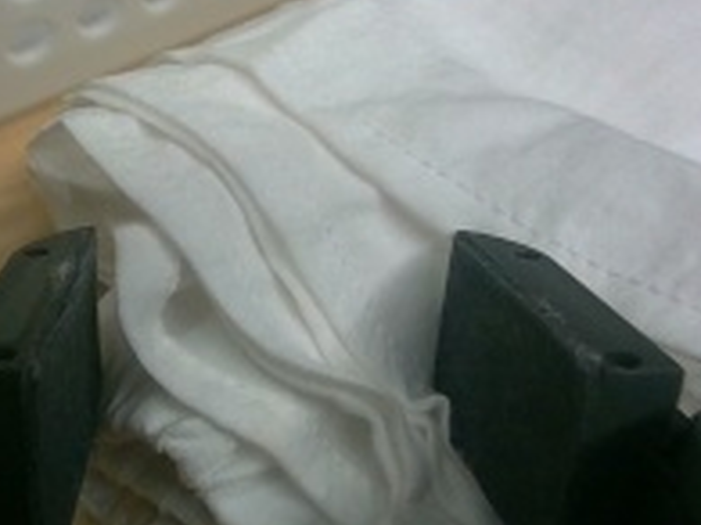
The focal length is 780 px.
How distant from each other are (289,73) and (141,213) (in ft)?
0.137

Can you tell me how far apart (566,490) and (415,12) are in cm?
10.9

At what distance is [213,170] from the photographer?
11.0cm

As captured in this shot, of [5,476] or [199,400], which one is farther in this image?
[199,400]

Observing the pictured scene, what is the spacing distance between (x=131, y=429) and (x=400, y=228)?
4.8 centimetres

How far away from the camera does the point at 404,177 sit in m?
0.122

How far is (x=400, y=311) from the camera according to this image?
0.351 feet

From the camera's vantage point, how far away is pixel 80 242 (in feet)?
0.320

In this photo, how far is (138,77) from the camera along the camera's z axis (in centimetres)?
11.7

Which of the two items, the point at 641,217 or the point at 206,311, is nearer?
the point at 206,311

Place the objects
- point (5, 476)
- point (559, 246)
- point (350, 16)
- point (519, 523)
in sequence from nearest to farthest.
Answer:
point (5, 476), point (519, 523), point (559, 246), point (350, 16)

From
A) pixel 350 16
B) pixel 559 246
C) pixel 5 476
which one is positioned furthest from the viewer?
pixel 350 16

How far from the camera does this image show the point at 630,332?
8.4cm

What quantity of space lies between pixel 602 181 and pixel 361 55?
0.046 metres

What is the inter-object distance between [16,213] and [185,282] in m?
0.059

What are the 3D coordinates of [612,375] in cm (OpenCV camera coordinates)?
(2.4, 1.1, 7.8)

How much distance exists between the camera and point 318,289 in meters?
0.102

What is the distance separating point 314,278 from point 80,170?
0.124 feet

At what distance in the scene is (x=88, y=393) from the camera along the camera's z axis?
0.298 ft

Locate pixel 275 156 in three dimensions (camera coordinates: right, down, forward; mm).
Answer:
(-12, -16, 117)

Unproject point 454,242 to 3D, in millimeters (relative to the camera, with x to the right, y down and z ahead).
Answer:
(13, -3, 105)

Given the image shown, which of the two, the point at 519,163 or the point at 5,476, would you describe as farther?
the point at 519,163

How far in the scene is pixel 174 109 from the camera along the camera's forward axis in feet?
0.378
